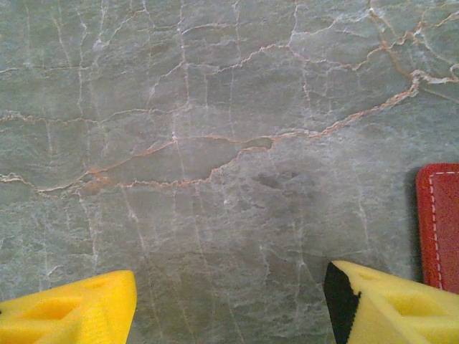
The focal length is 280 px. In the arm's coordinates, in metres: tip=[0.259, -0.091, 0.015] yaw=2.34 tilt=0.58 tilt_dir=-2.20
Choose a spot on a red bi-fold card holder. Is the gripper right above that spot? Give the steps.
Red bi-fold card holder: pixel (437, 180)
Spot straight below the gripper: (232, 272)
Error right in the picture: about 0.067 m
Error up in the picture: about 0.031 m
Picture right, in the arm's axes = (cos(yaw), sin(yaw)) = (cos(2.34), sin(2.34)) = (-0.696, 0.718)
Picture up, in the arm's axes = (-sin(yaw), cos(yaw)) = (-0.718, -0.696)
Move = error right * picture right + error up * picture up = 0.067 * (-0.696, 0.718) + 0.031 * (-0.718, -0.696) = (-0.069, 0.027) m
Target = tip + move = (0.259, -0.091) + (-0.069, 0.027) = (0.190, -0.064) m
Length of the move = sqrt((-0.069)^2 + 0.027^2) = 0.074 m
Lined up (within 0.02 m)? 0.074 >= 0.02, so no
